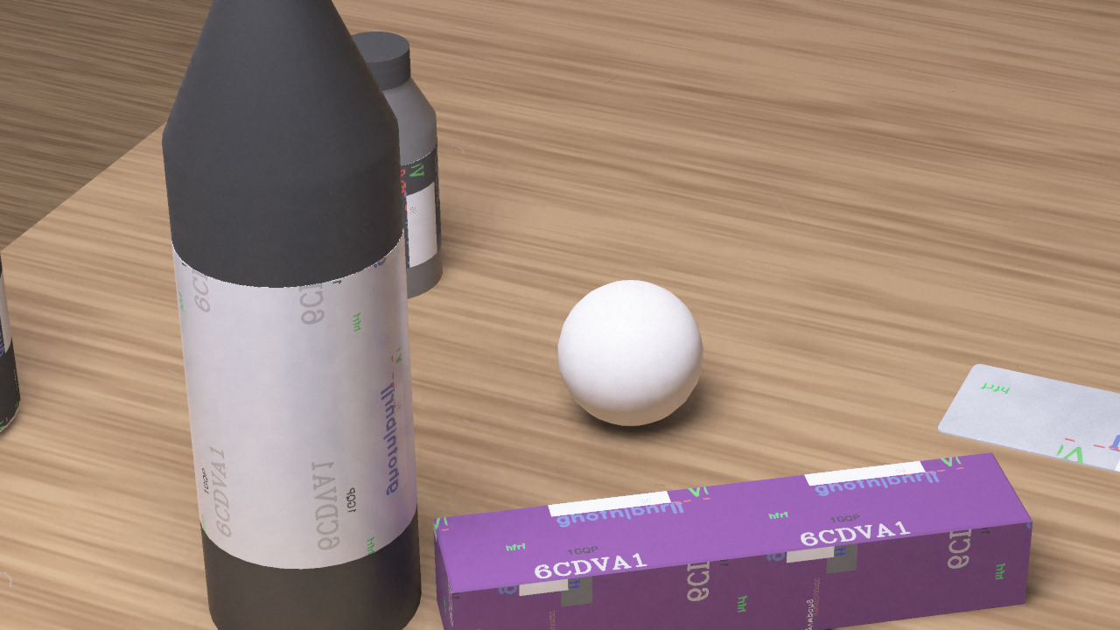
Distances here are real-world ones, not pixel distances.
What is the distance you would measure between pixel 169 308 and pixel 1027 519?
15.45 inches

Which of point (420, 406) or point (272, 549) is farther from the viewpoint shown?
point (420, 406)

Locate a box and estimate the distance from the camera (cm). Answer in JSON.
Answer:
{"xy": [745, 554], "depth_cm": 90.2}

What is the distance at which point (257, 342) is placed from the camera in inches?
33.38

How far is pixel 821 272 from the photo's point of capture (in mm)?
1139

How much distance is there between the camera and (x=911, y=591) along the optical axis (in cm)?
92.3

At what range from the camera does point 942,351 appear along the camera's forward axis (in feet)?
3.55

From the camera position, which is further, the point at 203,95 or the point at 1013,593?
the point at 1013,593

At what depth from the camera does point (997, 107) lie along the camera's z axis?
1273 millimetres

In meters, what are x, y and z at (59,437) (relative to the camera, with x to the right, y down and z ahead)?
(-0.196, 0.048, 1.036)

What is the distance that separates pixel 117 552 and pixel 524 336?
210 millimetres

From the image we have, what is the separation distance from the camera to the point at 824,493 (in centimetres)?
93.2

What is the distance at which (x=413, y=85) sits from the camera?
109.6 cm

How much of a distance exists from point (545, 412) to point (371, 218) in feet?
0.74

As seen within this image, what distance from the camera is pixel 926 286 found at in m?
1.13

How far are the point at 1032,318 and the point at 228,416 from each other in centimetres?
38.8

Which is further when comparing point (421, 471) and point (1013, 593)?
point (421, 471)

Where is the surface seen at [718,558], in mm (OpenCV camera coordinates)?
(54, 83, 900)
